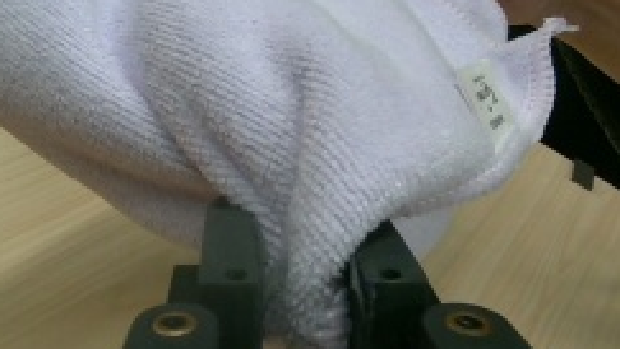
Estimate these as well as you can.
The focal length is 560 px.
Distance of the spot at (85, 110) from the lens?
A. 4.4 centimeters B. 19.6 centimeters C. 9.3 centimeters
C
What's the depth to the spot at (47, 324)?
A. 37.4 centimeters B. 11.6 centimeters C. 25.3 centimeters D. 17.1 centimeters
C
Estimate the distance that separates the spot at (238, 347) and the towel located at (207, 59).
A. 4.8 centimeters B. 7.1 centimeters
A
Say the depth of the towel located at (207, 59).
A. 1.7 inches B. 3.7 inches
B
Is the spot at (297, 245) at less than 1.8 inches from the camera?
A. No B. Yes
A
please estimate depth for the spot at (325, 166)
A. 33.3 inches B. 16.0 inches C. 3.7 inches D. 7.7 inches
C
